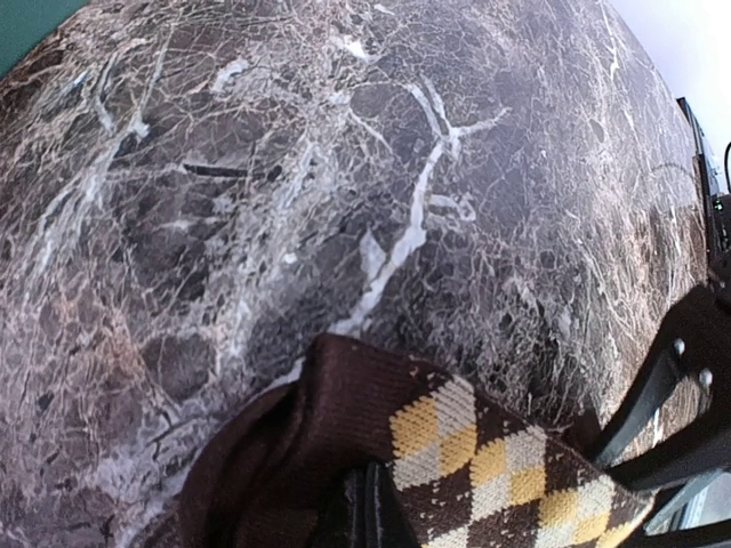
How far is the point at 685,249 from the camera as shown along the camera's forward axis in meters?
0.258

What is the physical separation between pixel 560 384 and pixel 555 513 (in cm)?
6.3

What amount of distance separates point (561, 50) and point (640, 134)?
109 mm

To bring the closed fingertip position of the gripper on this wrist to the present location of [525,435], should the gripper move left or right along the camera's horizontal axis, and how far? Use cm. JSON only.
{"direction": "right", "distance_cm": 4.6}

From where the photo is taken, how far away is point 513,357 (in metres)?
0.133

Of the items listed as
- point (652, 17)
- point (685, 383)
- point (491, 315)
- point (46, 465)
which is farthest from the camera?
point (652, 17)

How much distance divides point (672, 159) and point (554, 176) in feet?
0.829

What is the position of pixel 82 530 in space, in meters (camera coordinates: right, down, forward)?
(-0.066, 0.061, 0.065)

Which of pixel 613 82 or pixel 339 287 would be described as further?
pixel 613 82

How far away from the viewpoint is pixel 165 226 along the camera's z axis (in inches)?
3.42

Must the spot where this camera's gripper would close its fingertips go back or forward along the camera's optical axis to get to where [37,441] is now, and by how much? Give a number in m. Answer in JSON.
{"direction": "back", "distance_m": 0.026}

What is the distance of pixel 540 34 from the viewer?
19.0cm

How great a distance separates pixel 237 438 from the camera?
0.084 metres

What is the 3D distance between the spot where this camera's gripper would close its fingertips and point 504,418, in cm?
4.1

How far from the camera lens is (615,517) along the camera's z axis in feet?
0.299

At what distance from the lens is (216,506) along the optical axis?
8.0 cm

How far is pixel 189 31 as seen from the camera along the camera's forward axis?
95 mm

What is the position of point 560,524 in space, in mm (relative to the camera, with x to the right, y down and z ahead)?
(63, 76, 92)

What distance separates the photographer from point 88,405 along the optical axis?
72 millimetres

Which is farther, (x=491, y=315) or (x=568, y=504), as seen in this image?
(x=491, y=315)

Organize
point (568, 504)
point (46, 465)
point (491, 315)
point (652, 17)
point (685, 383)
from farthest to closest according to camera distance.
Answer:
1. point (652, 17)
2. point (685, 383)
3. point (491, 315)
4. point (568, 504)
5. point (46, 465)

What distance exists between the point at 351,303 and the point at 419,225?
0.113 feet

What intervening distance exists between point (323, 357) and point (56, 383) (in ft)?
0.210

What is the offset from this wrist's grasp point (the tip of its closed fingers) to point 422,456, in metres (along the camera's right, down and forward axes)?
(0.015, -0.006, 0.001)

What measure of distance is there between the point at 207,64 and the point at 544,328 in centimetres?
15.1

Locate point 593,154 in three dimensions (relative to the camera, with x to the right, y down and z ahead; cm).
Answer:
(13.5, -6.9, 18.9)

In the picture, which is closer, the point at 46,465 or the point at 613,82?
the point at 46,465
